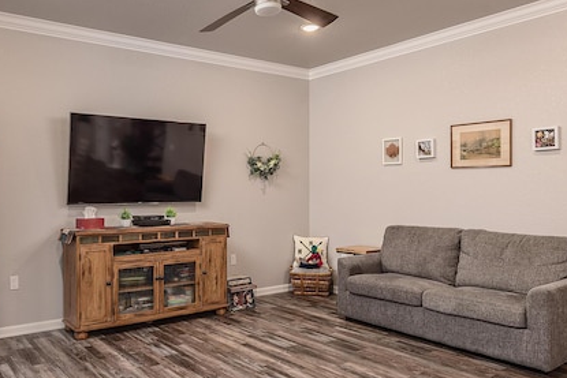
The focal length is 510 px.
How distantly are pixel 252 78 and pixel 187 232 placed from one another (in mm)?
2073

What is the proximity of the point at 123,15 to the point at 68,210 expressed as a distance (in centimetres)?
178

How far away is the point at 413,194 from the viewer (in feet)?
17.4

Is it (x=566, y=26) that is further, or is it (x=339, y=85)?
(x=339, y=85)

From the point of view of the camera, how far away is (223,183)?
18.4 ft

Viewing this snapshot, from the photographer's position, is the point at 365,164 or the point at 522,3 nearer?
the point at 522,3

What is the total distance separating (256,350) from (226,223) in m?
1.90

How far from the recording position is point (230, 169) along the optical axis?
18.6ft

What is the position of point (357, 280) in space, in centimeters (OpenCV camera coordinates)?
(67, 84, 467)

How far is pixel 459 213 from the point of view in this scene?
16.1 feet

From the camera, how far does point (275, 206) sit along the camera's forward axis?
19.9 feet

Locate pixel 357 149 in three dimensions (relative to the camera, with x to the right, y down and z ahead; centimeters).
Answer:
(82, -44, 587)

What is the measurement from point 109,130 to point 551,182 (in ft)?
12.4

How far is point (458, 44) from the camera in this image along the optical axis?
4938mm

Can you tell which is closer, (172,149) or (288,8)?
(288,8)

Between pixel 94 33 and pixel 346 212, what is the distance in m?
3.27

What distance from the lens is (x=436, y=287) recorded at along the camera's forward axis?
13.9 feet

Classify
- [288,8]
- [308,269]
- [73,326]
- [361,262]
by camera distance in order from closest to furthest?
1. [288,8]
2. [73,326]
3. [361,262]
4. [308,269]

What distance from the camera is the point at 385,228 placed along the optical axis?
537 centimetres

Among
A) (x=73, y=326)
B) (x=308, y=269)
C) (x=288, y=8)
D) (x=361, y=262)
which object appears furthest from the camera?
(x=308, y=269)

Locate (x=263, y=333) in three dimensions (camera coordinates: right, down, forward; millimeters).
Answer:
(-182, 1270, 4381)

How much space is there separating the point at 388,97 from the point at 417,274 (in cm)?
194

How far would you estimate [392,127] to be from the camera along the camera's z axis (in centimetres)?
552
